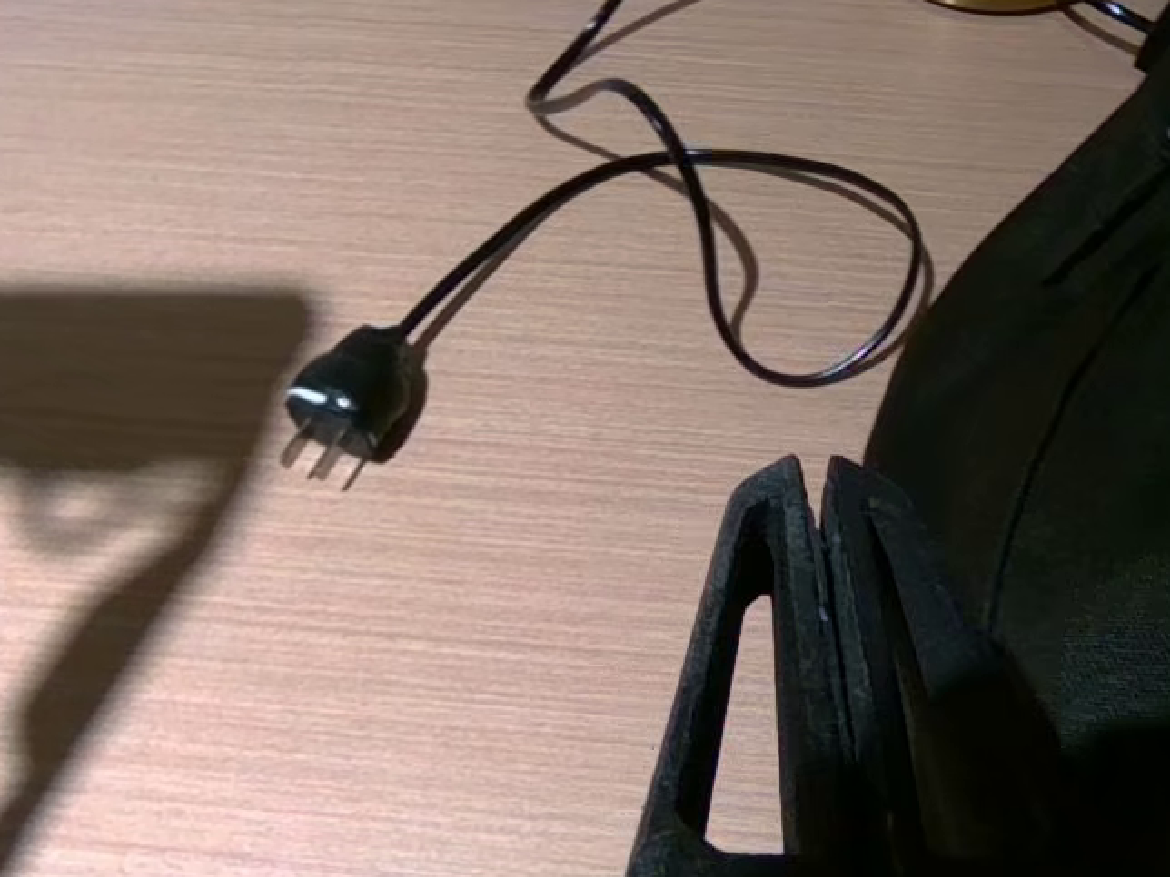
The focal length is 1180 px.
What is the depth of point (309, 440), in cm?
36.8
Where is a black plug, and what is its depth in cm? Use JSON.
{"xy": [353, 398], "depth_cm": 35.1}
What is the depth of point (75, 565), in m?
0.348
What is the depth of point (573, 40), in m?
0.448
